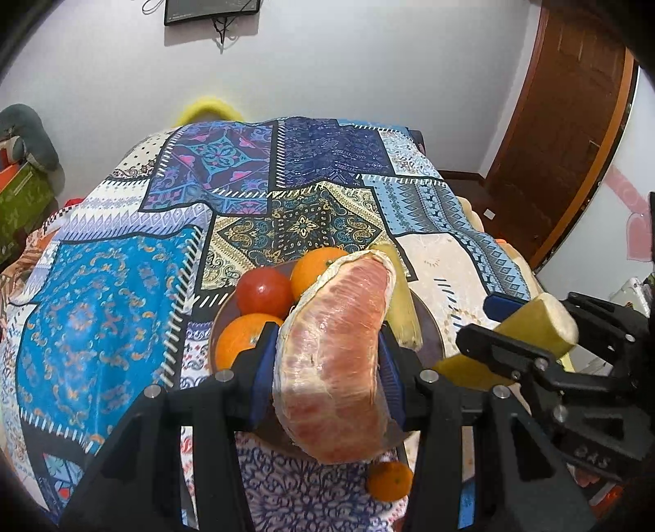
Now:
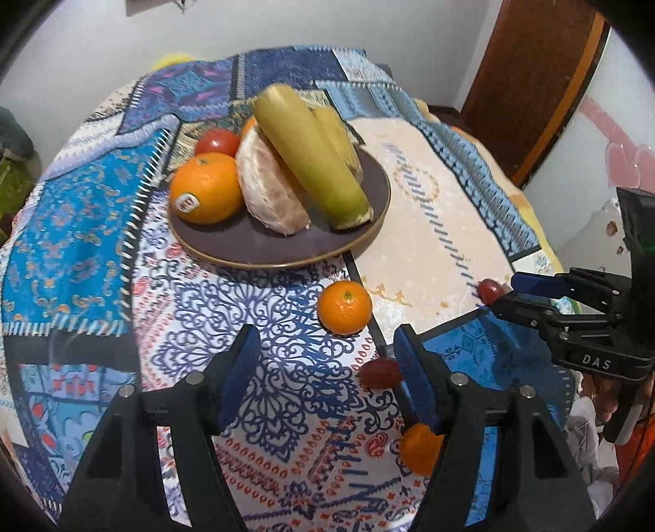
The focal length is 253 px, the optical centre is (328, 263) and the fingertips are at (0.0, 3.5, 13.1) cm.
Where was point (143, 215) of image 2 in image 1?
[179, 356]
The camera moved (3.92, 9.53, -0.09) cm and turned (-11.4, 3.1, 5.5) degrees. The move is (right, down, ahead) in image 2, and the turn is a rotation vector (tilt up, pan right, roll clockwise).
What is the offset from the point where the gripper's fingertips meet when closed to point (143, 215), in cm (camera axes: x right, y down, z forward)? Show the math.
In image 1: (179, 356)
Lens distortion: too large to triangulate
Depth ≈ 17.5 cm
Right of the camera ≈ -16.2 cm
Down from the camera ≈ -4.3 cm
Offset = (right, down, depth) - fingertips = (-16.2, -4.3, 17.5) - (0.0, 3.5, 13.1) = (-16.2, -7.8, 4.4) cm
Between the fingers? no
